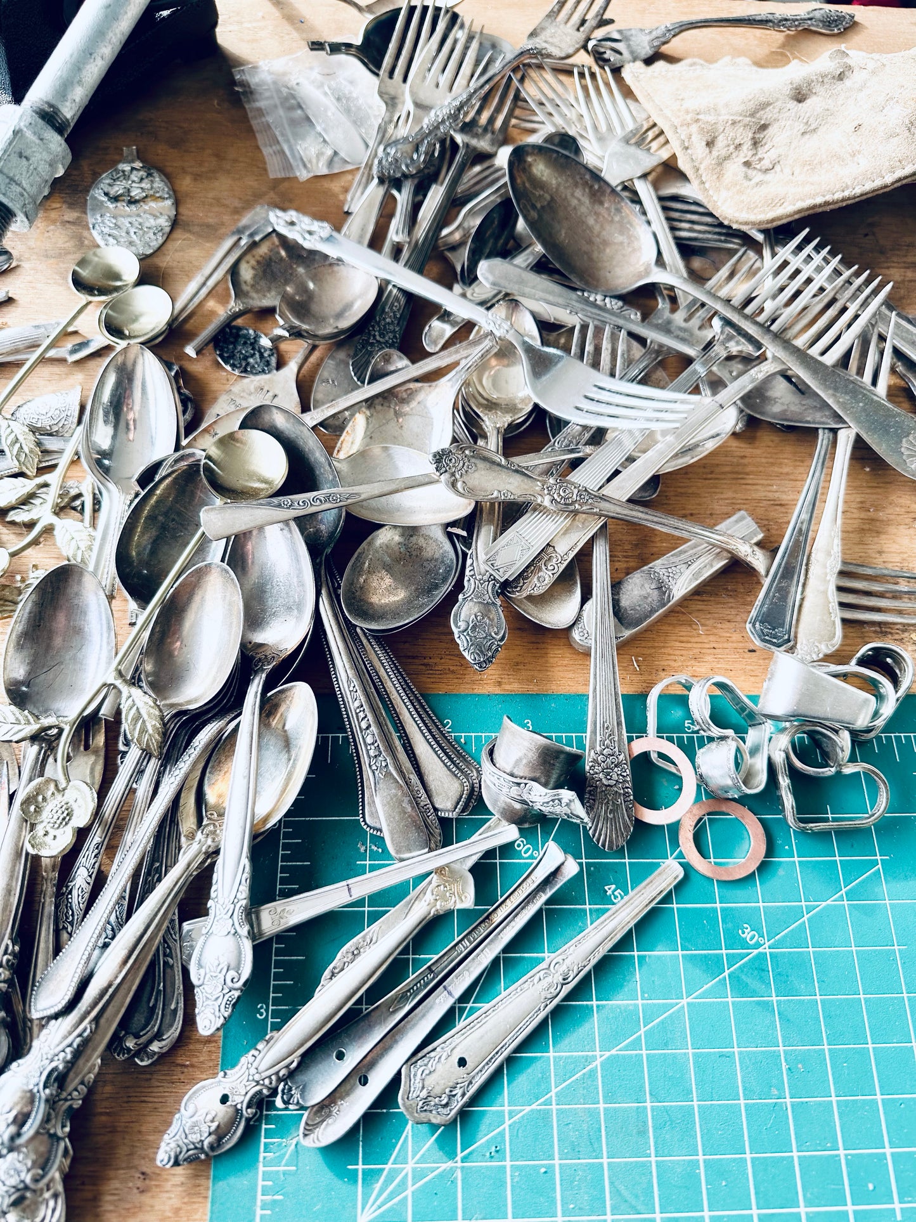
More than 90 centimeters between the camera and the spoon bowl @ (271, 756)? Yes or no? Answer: No
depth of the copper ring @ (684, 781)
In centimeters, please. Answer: 41.0 centimeters
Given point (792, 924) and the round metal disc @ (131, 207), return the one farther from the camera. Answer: The round metal disc @ (131, 207)
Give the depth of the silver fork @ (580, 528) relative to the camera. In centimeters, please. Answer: 42.6 centimeters
